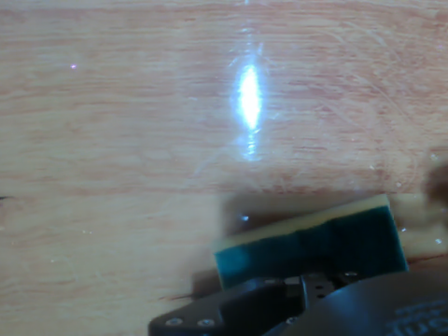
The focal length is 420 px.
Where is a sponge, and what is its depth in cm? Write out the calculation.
Location: (330, 242)
Edges: (220, 278), (395, 231)
Size in pixels = sqrt((395 - 220)^2 + (278 - 231)^2) = 181 px
Real size ≈ 8.8 cm
Distance from the camera = focal length * real size / size in pixels = 420 * 8.8 / 181 = 20.4 cm
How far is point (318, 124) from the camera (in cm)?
23.1
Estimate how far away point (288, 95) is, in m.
0.23
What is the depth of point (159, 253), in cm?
23.6
